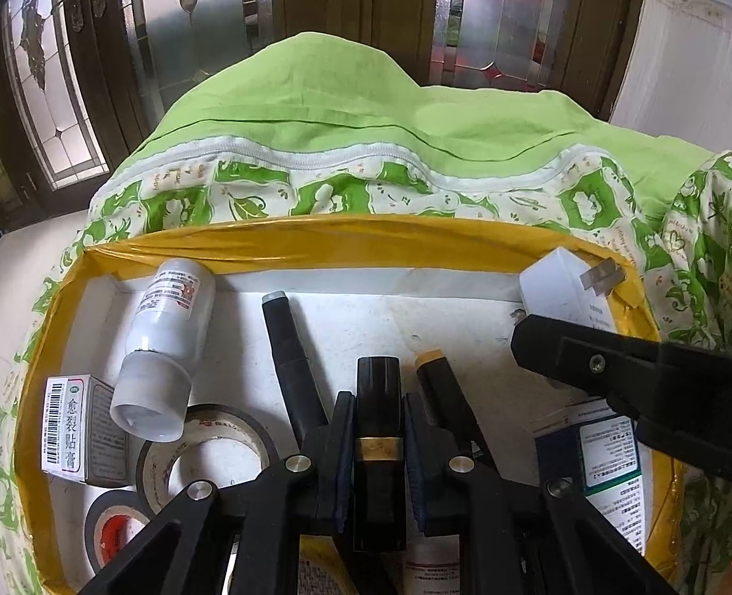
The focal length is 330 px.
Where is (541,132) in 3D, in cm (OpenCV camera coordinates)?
(14.2, -13.8, 21.2)

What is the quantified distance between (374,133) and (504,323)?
14.0cm

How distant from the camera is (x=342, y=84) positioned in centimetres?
21.0

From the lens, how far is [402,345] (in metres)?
0.146

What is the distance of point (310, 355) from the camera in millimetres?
143

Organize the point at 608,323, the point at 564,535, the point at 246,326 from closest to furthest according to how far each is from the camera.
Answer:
the point at 564,535 → the point at 608,323 → the point at 246,326

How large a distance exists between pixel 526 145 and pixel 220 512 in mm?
289

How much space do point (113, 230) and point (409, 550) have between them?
0.789 ft

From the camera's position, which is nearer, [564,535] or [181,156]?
[564,535]

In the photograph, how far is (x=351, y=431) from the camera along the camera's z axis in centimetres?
9.6

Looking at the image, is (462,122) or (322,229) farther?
(462,122)

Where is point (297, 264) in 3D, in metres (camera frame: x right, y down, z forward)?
(-0.031, -0.015, 0.146)

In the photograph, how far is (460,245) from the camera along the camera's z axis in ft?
0.442

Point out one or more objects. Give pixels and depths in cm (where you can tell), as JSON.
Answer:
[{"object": "small white carton", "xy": [72, 428]}, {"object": "box", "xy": [328, 249], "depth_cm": 13.9}, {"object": "printed carton", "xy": [607, 454], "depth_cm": 8.5}, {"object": "white bottle", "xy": [167, 322], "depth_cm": 10.7}, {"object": "green patterned quilt", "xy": [360, 111], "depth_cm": 20.2}, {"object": "charger", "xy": [555, 291], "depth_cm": 10.3}]

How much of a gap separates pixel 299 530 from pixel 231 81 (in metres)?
0.248

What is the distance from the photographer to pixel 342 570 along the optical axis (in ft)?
0.266

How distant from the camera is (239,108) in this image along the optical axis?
0.545ft

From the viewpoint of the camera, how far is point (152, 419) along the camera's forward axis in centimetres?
8.9
